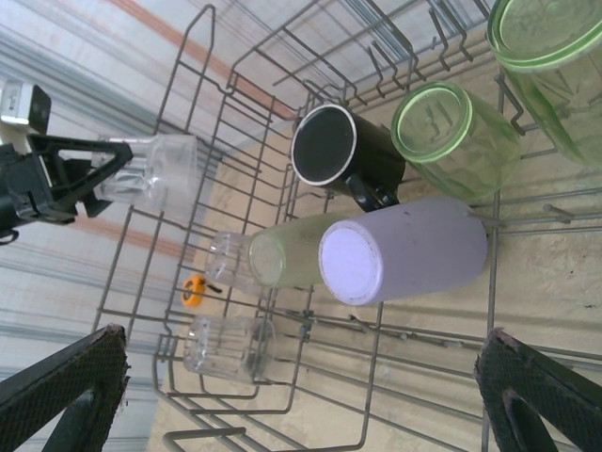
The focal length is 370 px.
If detections are sorted by top-left-origin y in ascending order, which comes first, the black mug or the cup? the black mug
Suppose the image is a map with north at the top. Is the cup north of the black mug? no
